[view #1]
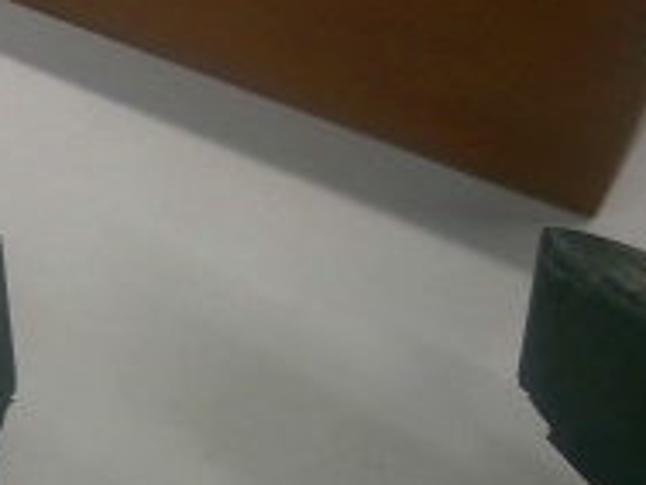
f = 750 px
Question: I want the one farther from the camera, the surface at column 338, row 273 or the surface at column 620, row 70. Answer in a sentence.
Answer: When the surface at column 338, row 273 and the surface at column 620, row 70 are compared by camera distance, the farther is the surface at column 338, row 273.

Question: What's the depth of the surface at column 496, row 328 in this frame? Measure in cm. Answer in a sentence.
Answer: The surface at column 496, row 328 is at a depth of 12.8 centimeters.

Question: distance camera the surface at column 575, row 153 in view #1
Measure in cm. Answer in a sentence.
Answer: From where the picture was taken, the surface at column 575, row 153 in view #1 is about 12.4 centimeters away.

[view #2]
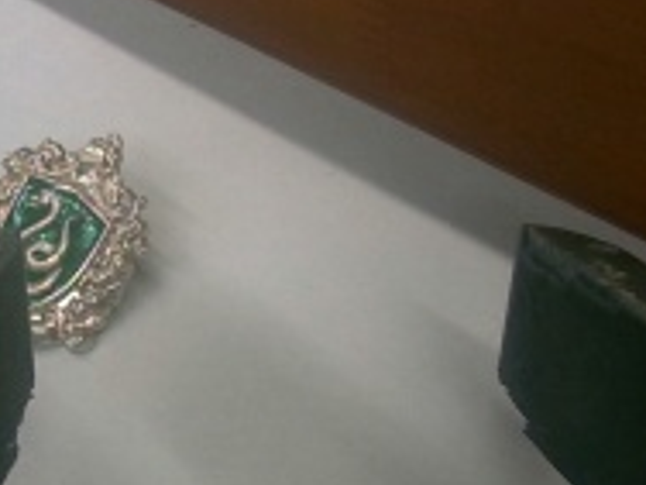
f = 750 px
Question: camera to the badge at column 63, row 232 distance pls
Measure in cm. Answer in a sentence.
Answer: The z-distance from the camera to the badge at column 63, row 232 is 12.4 centimeters.

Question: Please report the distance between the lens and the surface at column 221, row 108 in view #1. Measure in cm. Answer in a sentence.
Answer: Seen from the camera, the surface at column 221, row 108 in view #1 lies at a depth of 15.7 centimeters.

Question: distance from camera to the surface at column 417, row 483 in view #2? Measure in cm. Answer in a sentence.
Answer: The camera sees the surface at column 417, row 483 in view #2 at a depth of 11.0 centimeters.

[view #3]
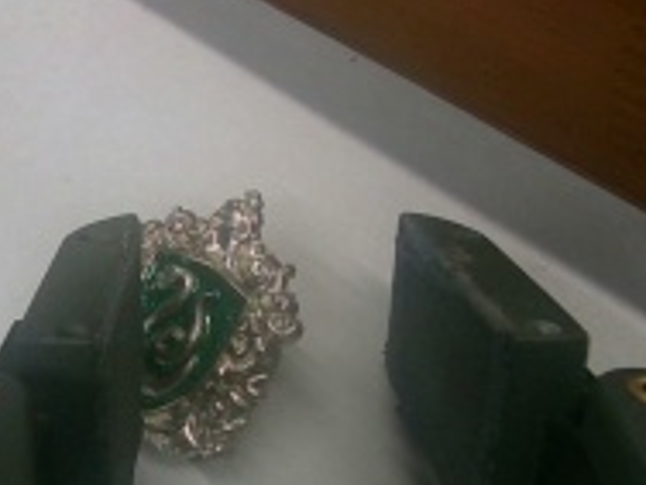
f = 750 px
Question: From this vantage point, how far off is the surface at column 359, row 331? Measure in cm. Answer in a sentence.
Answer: Looking through the camera, the surface at column 359, row 331 is about 11.3 centimeters away.

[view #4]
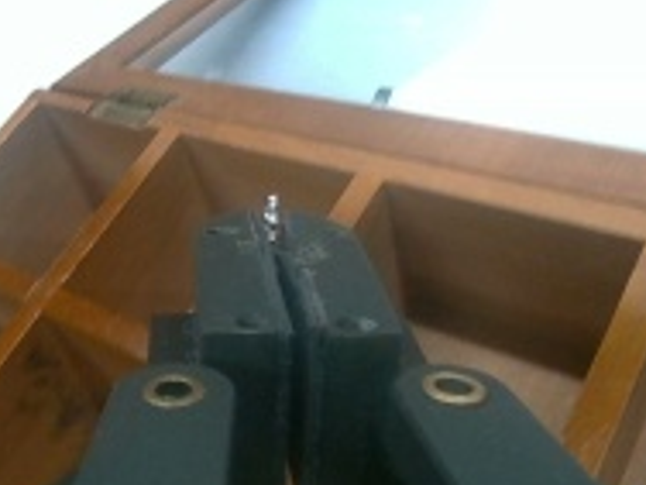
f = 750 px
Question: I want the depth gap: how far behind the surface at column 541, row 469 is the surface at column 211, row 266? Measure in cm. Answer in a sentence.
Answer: The distance from the camera to the surface at column 211, row 266 exceeds that to the surface at column 541, row 469 by 3.2 centimeters.

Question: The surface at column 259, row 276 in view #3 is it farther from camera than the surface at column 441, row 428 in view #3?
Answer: yep

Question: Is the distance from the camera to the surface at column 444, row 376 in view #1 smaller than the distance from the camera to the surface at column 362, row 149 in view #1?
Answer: yep

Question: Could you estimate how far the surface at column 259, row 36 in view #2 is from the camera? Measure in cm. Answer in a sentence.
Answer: Looking through the camera, the surface at column 259, row 36 in view #2 is about 15.3 centimeters away.

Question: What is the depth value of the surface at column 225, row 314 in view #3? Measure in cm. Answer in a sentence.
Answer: Relative to the camera, the surface at column 225, row 314 in view #3 sits at a depth of 10.0 centimeters.

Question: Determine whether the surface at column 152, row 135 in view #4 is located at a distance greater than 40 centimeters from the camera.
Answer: nope

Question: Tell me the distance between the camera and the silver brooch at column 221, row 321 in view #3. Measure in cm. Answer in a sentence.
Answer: The picture puts the silver brooch at column 221, row 321 in view #3 at a depth of 10.0 centimeters.

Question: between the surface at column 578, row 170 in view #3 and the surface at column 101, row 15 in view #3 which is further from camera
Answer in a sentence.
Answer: Of the surface at column 578, row 170 in view #3 and the surface at column 101, row 15 in view #3, the one sitting further away is the surface at column 101, row 15 in view #3.

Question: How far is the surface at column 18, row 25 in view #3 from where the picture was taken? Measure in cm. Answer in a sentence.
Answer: Seen from the camera, the surface at column 18, row 25 in view #3 lies at a depth of 15.3 centimeters.

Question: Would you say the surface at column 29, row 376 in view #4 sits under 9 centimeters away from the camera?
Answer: nope

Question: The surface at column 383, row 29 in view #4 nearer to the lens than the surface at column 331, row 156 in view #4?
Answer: nope

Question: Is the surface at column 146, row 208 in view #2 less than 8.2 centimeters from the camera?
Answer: nope

